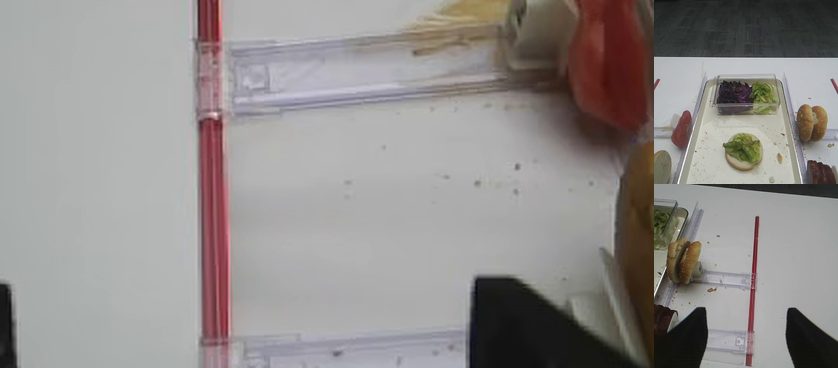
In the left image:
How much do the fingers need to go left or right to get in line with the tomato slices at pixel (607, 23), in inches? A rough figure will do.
Measured left/right from the fingertips, the tomato slices at pixel (607, 23) sits 5 inches to the right.
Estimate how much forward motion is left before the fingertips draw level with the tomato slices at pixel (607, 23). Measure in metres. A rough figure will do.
To be level with the tomato slices at pixel (607, 23), the gripper must still advance 0.23 metres.
